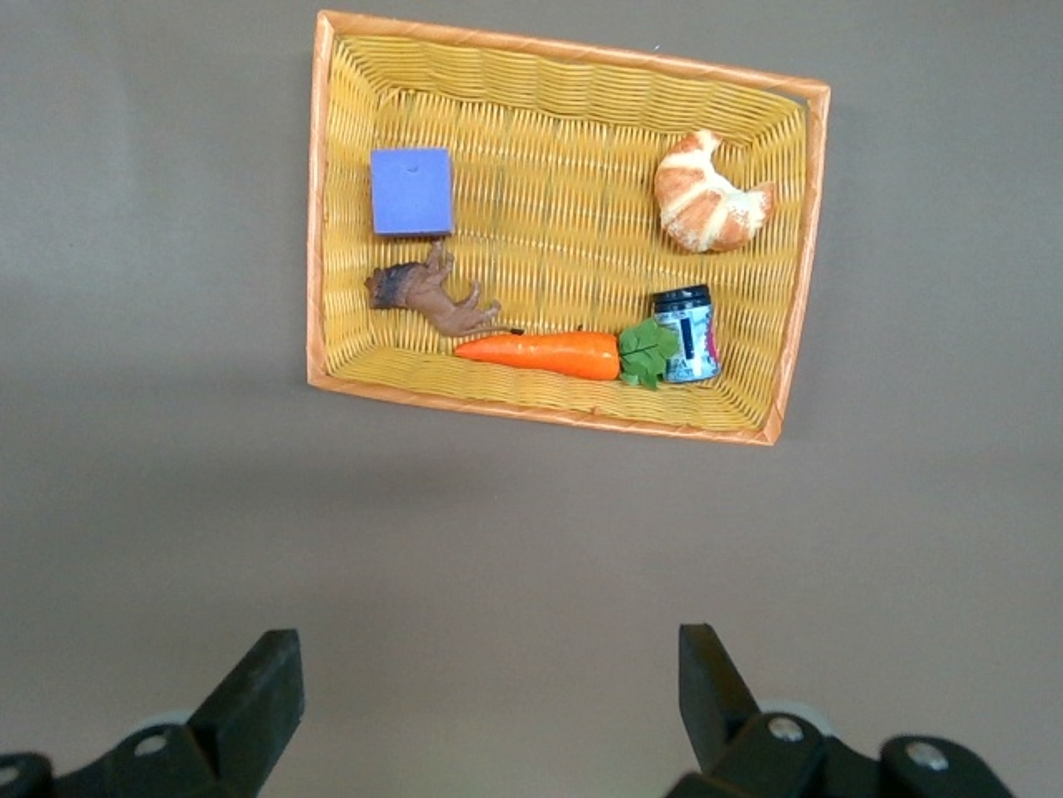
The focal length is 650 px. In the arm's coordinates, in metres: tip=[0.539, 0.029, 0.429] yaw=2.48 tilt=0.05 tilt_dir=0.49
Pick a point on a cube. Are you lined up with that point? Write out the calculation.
Cube: at (411, 178)
Where the gripper would land: (526, 401)
Error right in the image ≈ -0.086 m
Error up in the image ≈ 0.176 m
Image right, in the arm's axes = (cos(yaw), sin(yaw)) = (cos(2.48), sin(2.48)) = (-0.789, 0.614)
Image up, in the arm's axes = (-sin(yaw), cos(yaw)) = (-0.614, -0.789)
Move = error right × image right + error up × image up = -0.086 × (-0.789, 0.614) + 0.176 × (-0.614, -0.789) = (-0.040, -0.192) m
New position = tip + move = (0.539, 0.029) + (-0.040, -0.192) = (0.499, -0.163) m
Distance to move = √((-0.040)² + (-0.192)²) = 0.196 m
Lined up (within 0.02 m)? 0.196 ≥ 0.02, so no
